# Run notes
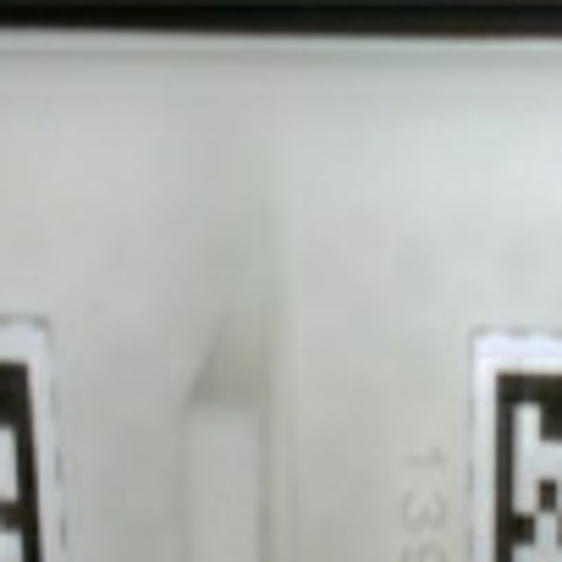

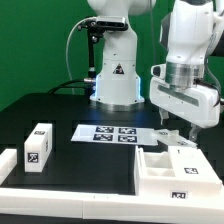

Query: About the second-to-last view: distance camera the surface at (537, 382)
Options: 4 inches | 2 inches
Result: 4 inches
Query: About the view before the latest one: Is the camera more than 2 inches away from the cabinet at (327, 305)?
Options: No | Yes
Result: Yes
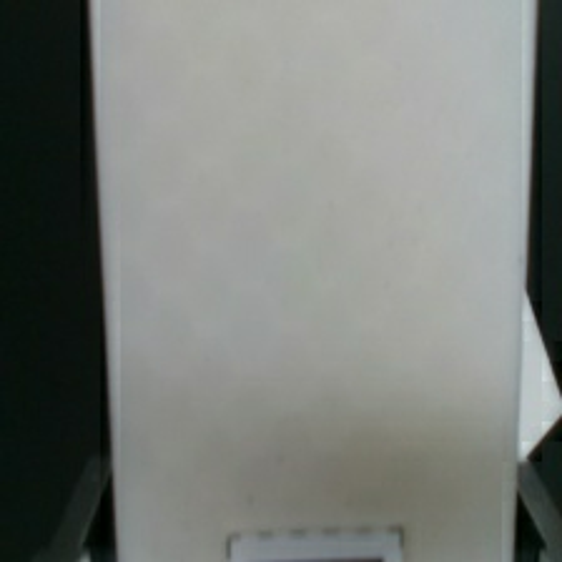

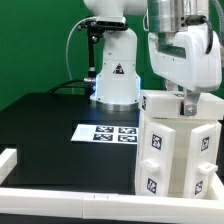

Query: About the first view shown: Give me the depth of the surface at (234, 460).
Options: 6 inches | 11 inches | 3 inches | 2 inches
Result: 3 inches
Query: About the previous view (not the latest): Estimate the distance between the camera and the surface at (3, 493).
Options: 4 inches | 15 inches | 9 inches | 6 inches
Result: 9 inches
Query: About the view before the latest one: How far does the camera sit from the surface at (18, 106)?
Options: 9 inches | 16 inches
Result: 9 inches
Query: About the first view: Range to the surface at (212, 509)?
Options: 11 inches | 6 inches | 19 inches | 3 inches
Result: 3 inches
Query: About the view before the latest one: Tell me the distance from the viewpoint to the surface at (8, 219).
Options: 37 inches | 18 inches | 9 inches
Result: 9 inches
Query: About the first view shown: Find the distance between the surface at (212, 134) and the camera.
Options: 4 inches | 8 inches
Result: 4 inches
